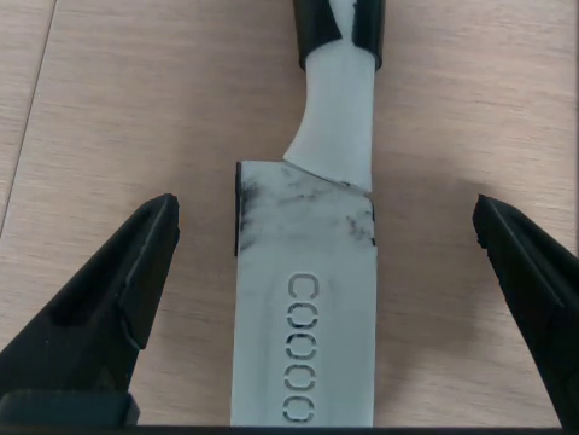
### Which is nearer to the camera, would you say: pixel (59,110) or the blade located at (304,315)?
blade located at (304,315)

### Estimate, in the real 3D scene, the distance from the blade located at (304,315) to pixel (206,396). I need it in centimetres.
4.7

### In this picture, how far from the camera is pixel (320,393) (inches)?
4.3

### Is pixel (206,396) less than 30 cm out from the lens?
yes

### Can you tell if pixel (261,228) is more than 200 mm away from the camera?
no

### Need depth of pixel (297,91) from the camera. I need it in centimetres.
15.2

